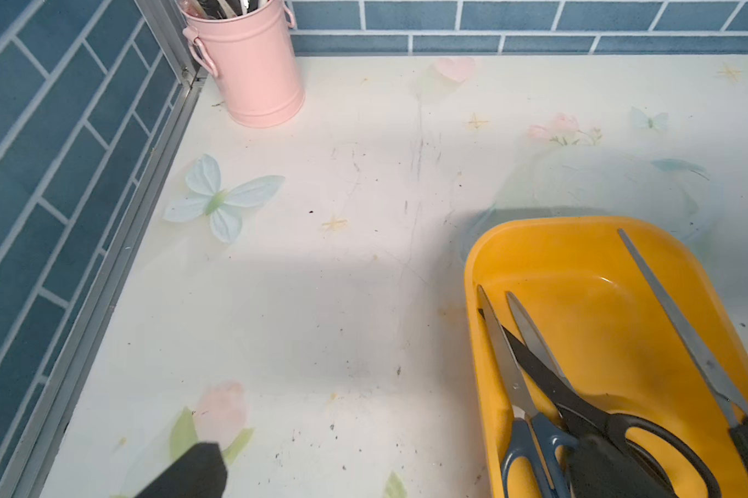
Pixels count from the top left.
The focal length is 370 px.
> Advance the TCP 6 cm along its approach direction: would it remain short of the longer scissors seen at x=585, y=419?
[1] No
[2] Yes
[2] Yes
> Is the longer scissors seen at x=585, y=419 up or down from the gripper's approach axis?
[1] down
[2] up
[1] down
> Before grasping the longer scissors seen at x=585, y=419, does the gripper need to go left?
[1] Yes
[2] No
[2] No
